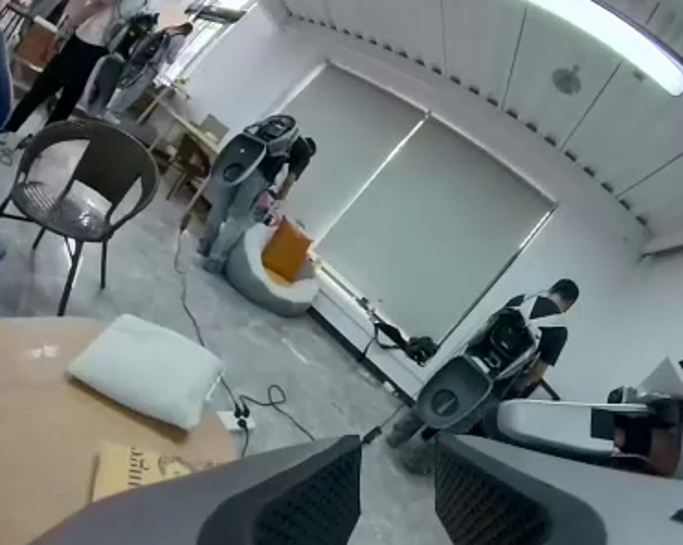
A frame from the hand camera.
camera depth of point 478,118: 2.56 metres
camera depth of point 327,79: 3.49 metres
camera depth of point 243,281: 2.21 metres
camera depth of point 393,402: 2.26 metres
camera depth of point 265,496: 0.07 metres
camera depth of point 256,250: 2.31 metres
Distance (point 243,281, point 256,250): 0.28 metres
straight-line distance point 478,118 to point 393,402: 3.02 metres
